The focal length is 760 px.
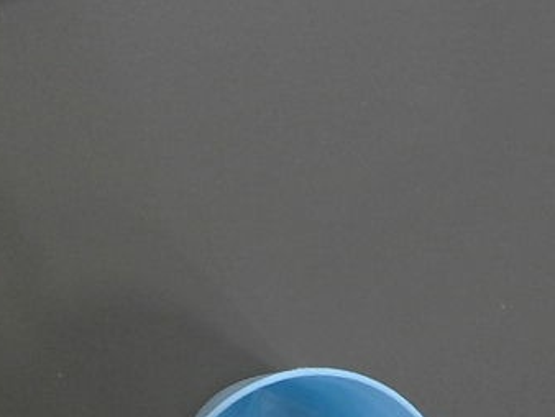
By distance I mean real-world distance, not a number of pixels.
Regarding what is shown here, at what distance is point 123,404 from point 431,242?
0.124m

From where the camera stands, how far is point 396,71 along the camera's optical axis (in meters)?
0.293

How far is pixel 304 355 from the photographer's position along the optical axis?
273 millimetres

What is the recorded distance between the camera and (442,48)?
29.8 cm

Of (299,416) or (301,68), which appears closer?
(299,416)

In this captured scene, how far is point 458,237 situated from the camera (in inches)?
11.41

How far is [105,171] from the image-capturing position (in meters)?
0.269

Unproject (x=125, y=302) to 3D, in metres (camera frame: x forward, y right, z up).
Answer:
(0.265, -0.051, -0.032)

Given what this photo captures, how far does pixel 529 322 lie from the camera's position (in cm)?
29.1

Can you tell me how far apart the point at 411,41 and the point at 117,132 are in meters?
0.117

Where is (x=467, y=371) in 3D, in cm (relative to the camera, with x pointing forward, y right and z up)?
(28.4, 7.1, -6.2)

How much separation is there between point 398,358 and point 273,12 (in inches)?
5.40

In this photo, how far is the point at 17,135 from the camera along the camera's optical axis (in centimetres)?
26.5

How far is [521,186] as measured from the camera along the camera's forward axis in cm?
29.7

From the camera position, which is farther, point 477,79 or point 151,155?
point 477,79

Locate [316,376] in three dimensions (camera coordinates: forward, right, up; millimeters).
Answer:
(198, 10, -44)

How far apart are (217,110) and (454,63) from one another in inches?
3.79

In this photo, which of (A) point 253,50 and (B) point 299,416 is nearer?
(B) point 299,416

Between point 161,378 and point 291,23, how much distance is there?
0.448 ft

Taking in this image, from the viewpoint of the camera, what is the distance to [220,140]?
0.277m

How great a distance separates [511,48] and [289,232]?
0.120 metres
